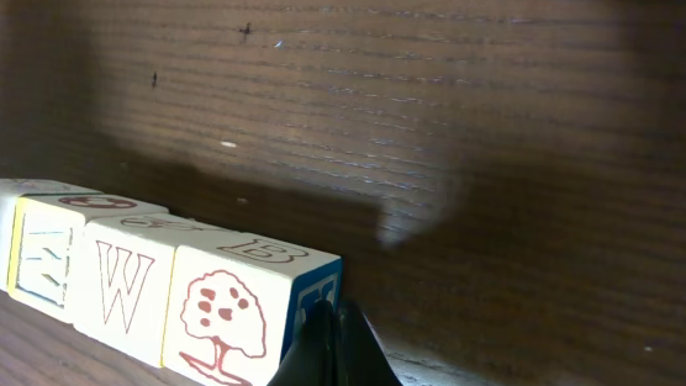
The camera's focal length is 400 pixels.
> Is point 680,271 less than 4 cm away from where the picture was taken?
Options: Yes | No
No
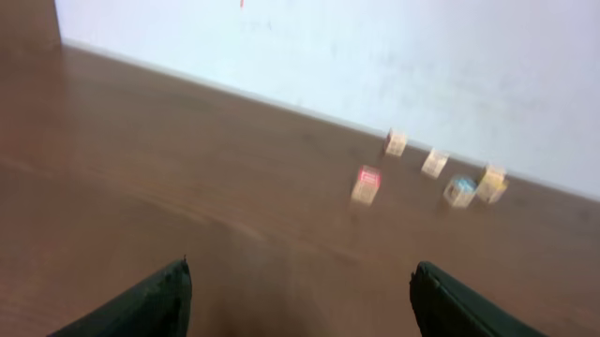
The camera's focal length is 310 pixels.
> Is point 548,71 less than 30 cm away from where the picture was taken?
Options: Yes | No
No
